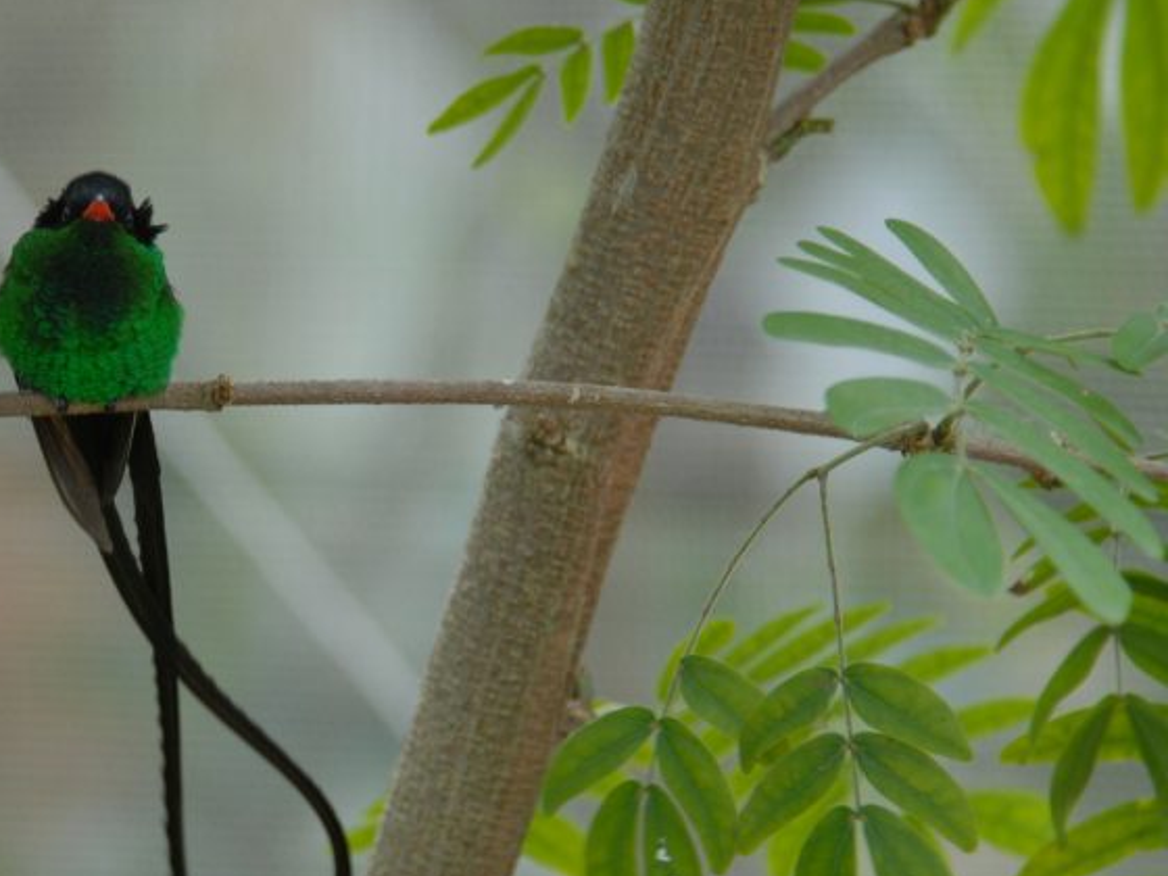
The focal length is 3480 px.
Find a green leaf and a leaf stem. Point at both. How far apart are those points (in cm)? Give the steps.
Green leaf: pixel (1068, 94), depth ≈ 68.1 cm
Leaf stem: pixel (839, 635), depth ≈ 56.1 cm
Offset across the image ≈ 12.4 cm
Depth offset = 68.1 − 56.1 = 12.0 cm
Total distance = √(offset across the image² + depth offset²) = √(12.4² + 12.0²) = 17.3 cm
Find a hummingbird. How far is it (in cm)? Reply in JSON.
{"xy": [113, 355], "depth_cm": 71.5}
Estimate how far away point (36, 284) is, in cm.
72.9
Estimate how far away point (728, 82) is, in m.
0.620
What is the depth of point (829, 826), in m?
0.591
